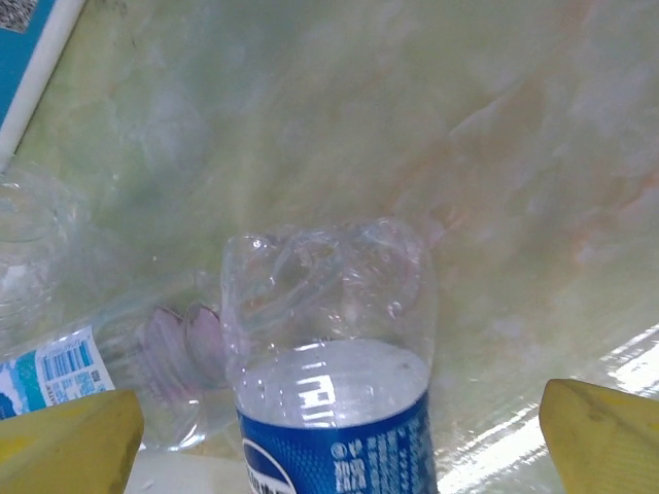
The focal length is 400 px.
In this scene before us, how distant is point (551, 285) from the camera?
0.122 meters

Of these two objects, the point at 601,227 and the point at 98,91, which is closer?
the point at 601,227

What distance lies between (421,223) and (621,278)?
0.195 feet

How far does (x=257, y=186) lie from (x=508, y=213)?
3.37 inches

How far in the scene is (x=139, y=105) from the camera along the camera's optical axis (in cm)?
15.7

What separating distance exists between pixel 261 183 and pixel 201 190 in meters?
0.026

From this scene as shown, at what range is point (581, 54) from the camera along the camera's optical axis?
10.8 centimetres

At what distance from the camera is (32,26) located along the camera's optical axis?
0.139m

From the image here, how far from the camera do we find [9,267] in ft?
0.660

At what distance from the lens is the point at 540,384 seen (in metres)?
0.129

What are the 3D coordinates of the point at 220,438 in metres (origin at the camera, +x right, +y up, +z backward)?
(-0.050, -0.086, -0.178)

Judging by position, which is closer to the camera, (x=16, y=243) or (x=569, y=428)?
(x=569, y=428)

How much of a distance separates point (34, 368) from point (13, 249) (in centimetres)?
10.2

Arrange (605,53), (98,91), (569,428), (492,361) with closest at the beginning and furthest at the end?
(569,428) < (605,53) < (492,361) < (98,91)

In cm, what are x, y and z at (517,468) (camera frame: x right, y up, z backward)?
(6.4, -7.6, -13.7)

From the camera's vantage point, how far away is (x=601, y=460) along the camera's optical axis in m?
0.073

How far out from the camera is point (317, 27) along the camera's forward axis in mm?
129

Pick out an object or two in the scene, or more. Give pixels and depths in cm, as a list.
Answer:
- blue-labelled bottle [330, 391]: 9.8 cm
